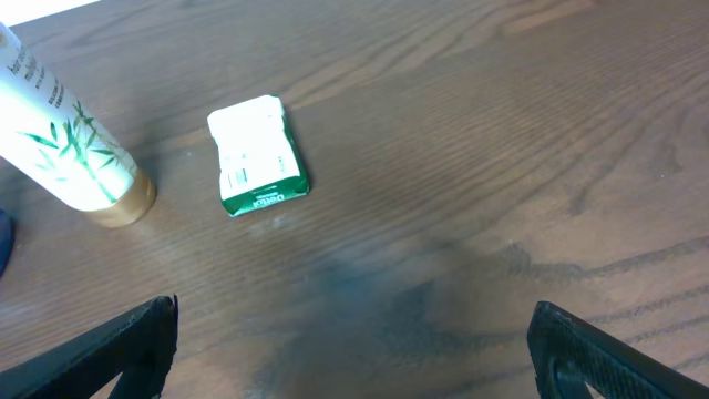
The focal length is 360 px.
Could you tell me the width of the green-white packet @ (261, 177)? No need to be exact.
5 centimeters
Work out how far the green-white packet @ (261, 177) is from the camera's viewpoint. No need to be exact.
23 centimeters
